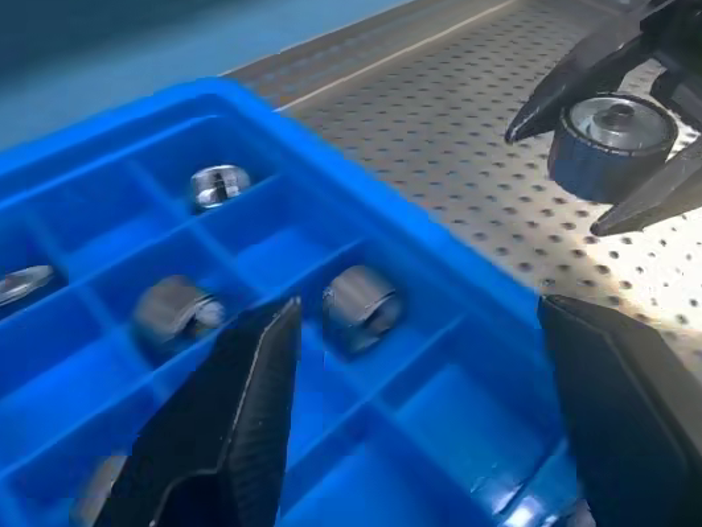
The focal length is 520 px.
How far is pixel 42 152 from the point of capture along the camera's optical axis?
8.93 inches

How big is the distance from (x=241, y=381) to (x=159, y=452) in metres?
0.014

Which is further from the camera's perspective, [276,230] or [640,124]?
[276,230]

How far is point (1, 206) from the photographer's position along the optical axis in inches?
8.80

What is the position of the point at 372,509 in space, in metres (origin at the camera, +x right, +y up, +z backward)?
(0.008, -0.088, -0.184)

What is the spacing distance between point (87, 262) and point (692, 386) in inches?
9.72

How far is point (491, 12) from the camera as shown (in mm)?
478

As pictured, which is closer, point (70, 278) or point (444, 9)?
point (70, 278)

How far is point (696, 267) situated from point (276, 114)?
238 millimetres

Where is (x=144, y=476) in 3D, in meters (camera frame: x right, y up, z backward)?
(-0.024, -0.025, -0.061)

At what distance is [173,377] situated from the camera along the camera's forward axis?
189 millimetres

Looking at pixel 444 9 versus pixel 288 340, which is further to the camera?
pixel 444 9

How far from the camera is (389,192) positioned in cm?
22.3

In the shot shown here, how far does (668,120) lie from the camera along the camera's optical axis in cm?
16.8

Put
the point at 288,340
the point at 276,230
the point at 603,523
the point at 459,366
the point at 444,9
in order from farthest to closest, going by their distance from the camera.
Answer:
1. the point at 444,9
2. the point at 276,230
3. the point at 459,366
4. the point at 288,340
5. the point at 603,523

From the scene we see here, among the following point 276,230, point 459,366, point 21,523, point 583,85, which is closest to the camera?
point 21,523

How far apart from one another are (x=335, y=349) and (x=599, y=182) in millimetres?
119

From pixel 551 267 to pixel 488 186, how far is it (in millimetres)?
70

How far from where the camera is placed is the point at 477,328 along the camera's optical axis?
195 mm

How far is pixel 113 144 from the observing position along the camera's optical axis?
248 millimetres

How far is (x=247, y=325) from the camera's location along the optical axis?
0.282 ft

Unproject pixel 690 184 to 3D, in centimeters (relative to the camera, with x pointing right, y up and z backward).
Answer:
(10.3, 2.4, -15.3)

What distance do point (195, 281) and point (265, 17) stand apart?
31.2 centimetres
